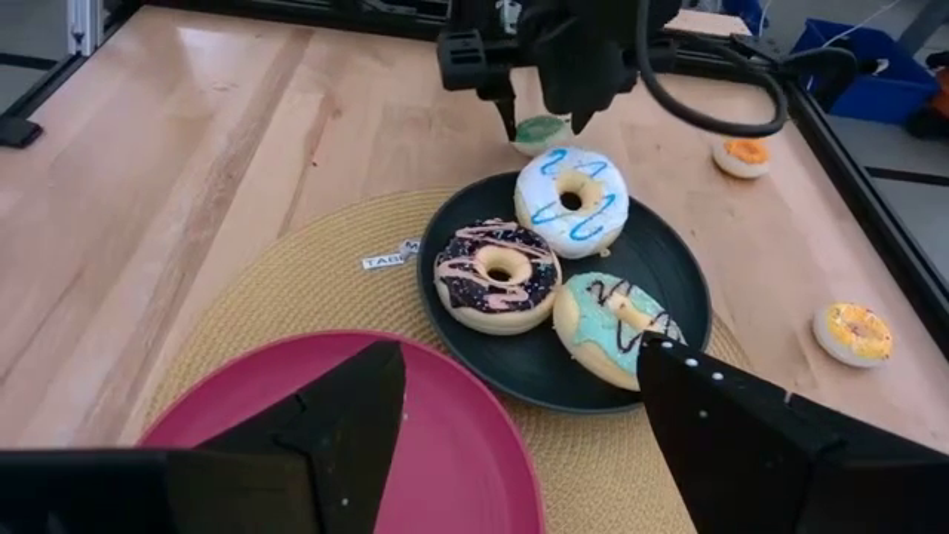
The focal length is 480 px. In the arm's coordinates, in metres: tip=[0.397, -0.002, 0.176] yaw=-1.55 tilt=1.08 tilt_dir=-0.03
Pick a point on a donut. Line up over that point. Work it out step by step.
Donut: at (537, 137)
Where the gripper would land: below the picture
Error right in the picture ≈ 0.057 m
Error up in the picture ≈ 0.316 m
Picture right, in the arm's axes = (cos(yaw), sin(yaw)) = (cos(-1.55), sin(-1.55)) = (0.021, -1.000)
Picture up, in the arm's axes = (-sin(yaw), cos(yaw)) = (1.000, 0.021)
Move = error right × picture right + error up × picture up = 0.057 × (0.021, -1.000) + 0.316 × (1.000, 0.021) = (0.317, -0.050) m
Target = tip + move = (0.397, -0.002) + (0.317, -0.050) = (0.714, -0.052) m
Length of the move = √(0.317² + (-0.050)²) = 0.321 m
Already lined up (within 0.02 m)? 0.321 ≥ 0.02, so no
